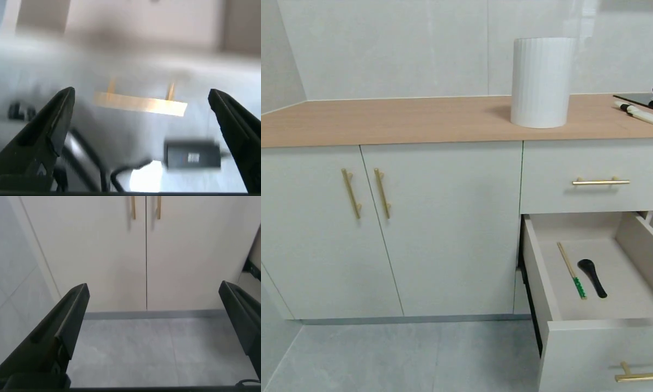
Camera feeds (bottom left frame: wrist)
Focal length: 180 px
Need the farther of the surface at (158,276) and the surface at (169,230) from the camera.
the surface at (158,276)
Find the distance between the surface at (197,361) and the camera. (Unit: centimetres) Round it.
79 cm
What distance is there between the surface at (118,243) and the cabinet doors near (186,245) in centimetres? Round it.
25 cm
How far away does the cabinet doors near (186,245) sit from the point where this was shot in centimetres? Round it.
66 cm
